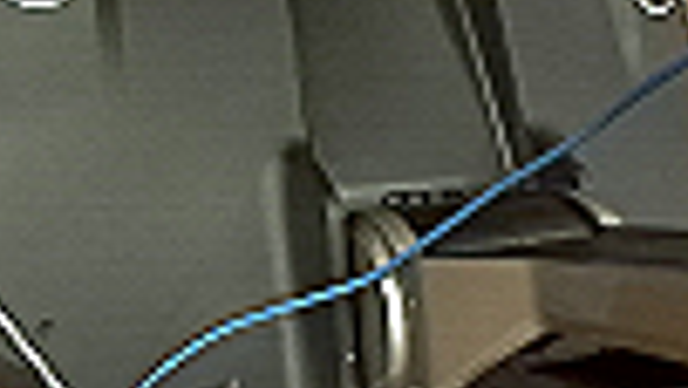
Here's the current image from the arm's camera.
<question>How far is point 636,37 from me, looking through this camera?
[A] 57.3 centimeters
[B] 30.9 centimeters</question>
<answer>[A] 57.3 centimeters</answer>
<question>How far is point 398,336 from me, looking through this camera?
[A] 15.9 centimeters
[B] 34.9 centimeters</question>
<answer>[B] 34.9 centimeters</answer>
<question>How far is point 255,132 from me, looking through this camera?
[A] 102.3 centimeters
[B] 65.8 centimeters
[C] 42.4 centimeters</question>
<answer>[C] 42.4 centimeters</answer>
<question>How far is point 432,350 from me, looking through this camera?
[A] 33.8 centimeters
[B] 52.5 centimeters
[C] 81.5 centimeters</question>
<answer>[A] 33.8 centimeters</answer>
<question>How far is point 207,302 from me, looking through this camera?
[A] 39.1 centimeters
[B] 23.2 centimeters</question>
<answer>[A] 39.1 centimeters</answer>
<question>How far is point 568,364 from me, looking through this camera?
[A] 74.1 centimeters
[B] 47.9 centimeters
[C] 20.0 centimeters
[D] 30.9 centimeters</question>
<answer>[D] 30.9 centimeters</answer>
